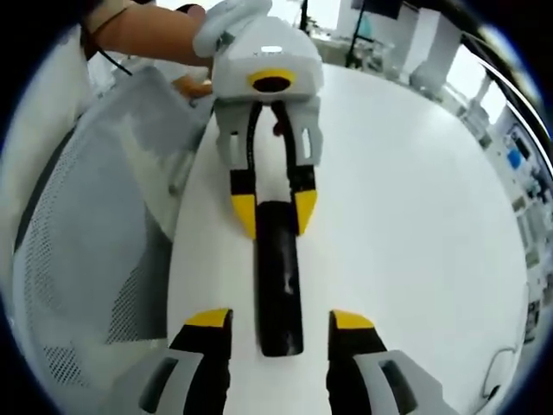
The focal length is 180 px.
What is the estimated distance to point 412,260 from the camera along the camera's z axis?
0.192m

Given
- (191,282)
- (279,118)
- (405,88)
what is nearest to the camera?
(279,118)

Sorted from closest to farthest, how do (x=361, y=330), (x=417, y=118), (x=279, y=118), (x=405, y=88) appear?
1. (x=361, y=330)
2. (x=279, y=118)
3. (x=417, y=118)
4. (x=405, y=88)

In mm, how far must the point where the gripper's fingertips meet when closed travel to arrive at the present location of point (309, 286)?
58

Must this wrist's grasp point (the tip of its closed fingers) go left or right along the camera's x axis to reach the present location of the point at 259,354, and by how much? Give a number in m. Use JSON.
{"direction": "left", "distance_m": 0.030}

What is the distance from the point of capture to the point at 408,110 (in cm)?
38.0

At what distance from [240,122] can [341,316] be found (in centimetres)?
16.2

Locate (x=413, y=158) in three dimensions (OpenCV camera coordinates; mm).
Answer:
(270, -125, 276)

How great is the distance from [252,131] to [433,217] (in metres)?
0.297

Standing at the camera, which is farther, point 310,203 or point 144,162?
point 144,162

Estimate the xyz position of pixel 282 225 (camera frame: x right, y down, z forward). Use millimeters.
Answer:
(5, 4, 185)

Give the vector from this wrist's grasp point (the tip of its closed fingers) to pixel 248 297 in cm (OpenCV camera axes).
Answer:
(-4.1, 2.2, 4.4)

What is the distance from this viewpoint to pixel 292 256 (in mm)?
176

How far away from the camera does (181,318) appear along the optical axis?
15.7 cm

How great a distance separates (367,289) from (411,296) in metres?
0.072

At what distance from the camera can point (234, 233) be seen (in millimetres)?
199

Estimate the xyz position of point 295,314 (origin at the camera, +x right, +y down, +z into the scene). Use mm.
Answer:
(16, 86, 153)

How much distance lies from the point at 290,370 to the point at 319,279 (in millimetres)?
105

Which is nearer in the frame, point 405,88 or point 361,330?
point 361,330

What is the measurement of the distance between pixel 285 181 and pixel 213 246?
119 millimetres

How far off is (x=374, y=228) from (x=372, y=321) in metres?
0.114

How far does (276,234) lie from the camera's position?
0.181m

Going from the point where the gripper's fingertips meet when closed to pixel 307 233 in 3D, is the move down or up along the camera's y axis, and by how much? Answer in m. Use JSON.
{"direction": "up", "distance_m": 0.041}

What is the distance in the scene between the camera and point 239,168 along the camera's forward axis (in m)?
0.154

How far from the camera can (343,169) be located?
24.7 centimetres

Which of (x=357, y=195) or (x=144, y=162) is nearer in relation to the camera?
(x=357, y=195)

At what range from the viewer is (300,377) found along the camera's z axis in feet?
0.451
